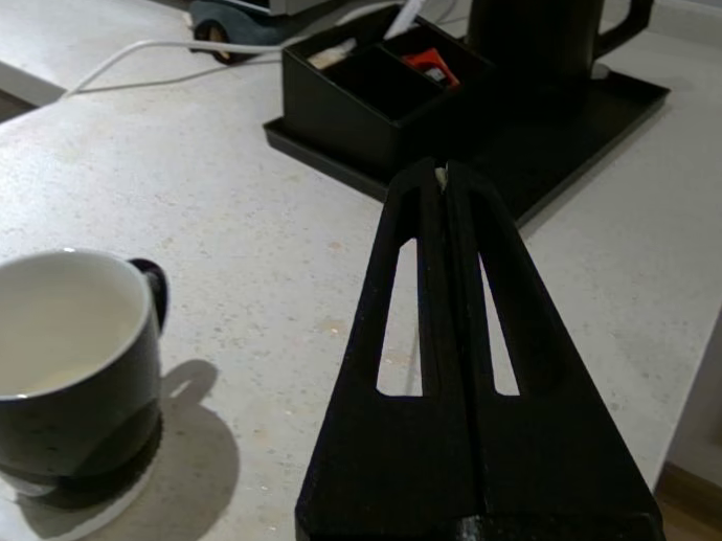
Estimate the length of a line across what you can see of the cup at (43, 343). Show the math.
Actual size ≈ 11.0 cm
Endpoints: (36, 498), (48, 252)
Apparent size = √((48 − 36)² + (498 − 252)²) = 246 px
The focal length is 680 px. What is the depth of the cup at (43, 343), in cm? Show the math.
Distance from the camera = focal length × actual size / apparent size = 680 × 11.0 / 246 = 30.4 cm
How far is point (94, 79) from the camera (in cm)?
66.2
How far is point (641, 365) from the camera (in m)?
0.414
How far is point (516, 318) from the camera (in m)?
0.101
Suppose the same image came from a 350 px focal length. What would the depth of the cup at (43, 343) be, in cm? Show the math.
Distance from the camera = focal length × actual size / apparent size = 350 × 11.0 / 246 = 15.7 cm
